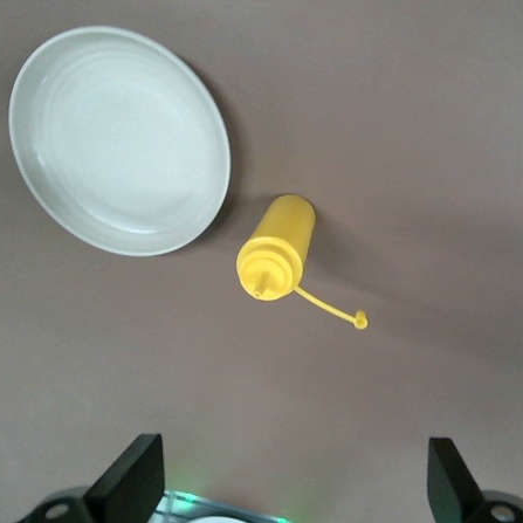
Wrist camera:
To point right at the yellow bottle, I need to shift 2.8 cm left and 5.6 cm up.
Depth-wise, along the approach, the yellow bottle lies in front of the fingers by 15.3 cm.
